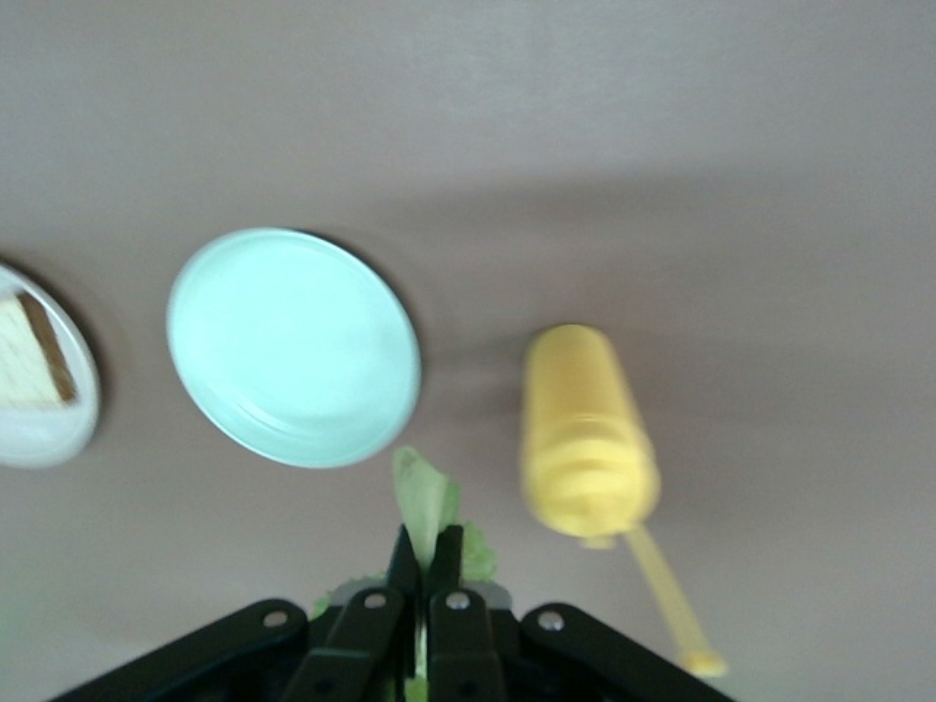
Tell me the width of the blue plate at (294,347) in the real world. About 20.5 cm.
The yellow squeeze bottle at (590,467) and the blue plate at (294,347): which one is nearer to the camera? The yellow squeeze bottle is nearer the lens.
